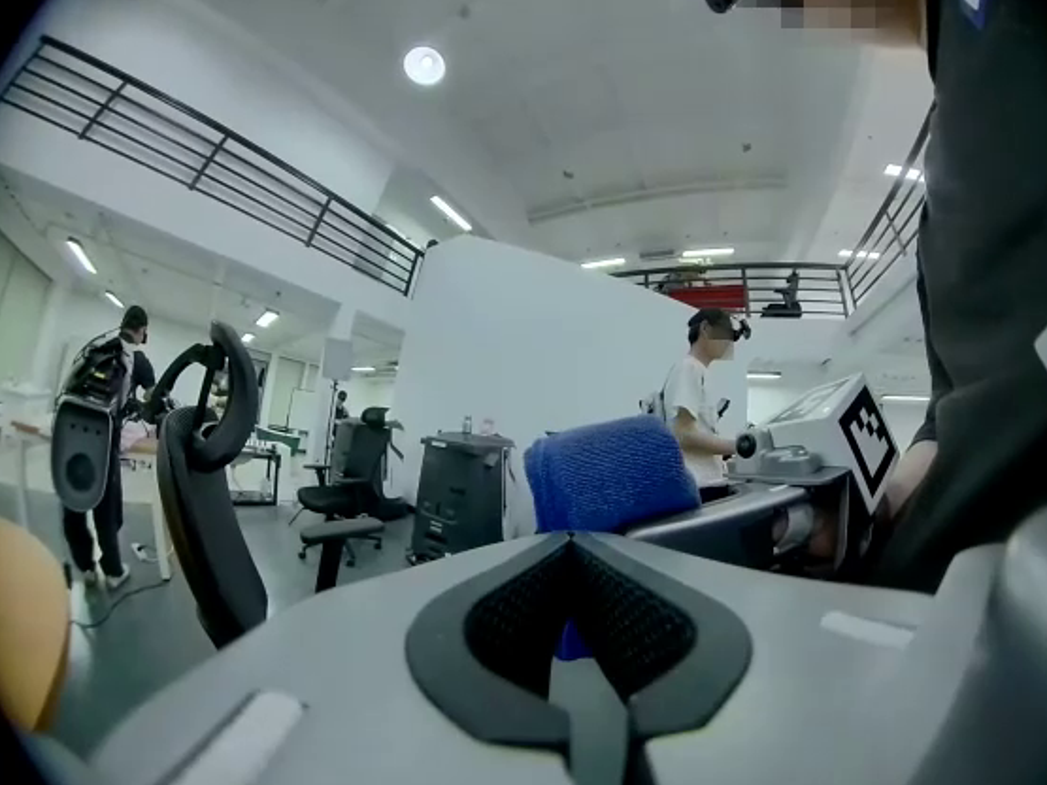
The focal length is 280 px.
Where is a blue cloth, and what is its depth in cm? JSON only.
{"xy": [608, 476], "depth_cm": 13.7}
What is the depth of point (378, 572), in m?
1.61
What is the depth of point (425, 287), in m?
3.58
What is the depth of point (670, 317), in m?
2.15
